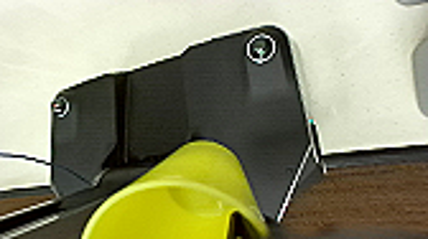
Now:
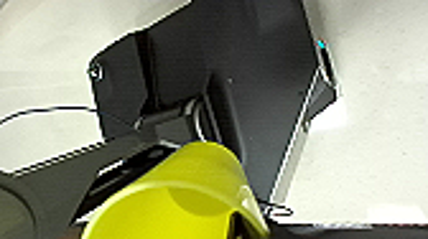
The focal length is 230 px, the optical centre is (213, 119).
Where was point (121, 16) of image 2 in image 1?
[102, 51]
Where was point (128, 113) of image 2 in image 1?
[89, 162]
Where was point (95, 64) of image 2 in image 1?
[62, 99]
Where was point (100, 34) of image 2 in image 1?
[76, 64]
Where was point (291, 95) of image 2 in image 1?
[279, 171]
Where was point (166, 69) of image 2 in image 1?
[143, 118]
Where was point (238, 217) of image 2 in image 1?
on the gripper
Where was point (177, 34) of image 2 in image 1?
[161, 83]
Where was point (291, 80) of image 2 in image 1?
[280, 155]
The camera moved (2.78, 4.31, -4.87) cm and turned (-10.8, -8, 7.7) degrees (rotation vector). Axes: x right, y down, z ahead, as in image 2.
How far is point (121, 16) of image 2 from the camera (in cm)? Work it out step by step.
In image 1: (102, 51)
Lens distortion: small
Corrected for the turn = (102, 51) rotated by (10.8, 8, -7.7) degrees = (122, 20)
Disparity in y = 20 - 16 = 4 px, too small to triangulate
Estimated depth ~ 98.0 cm
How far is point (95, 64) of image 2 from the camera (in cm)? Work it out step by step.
In image 1: (62, 99)
Lens distortion: small
Corrected for the turn = (62, 99) rotated by (10.8, 8, -7.7) degrees = (97, 75)
Disparity in y = 75 - 64 = 11 px
Pixels from centre = 75 - 119 = -44 px
Depth = (focal length * move down - pixels from centre * move ahead) / disparity = (230 * 4.31 - (-44) * (-4.87)) / 11 = (991.3 - 214.28) / 11 = 777.02 / 11 = 70.6 cm
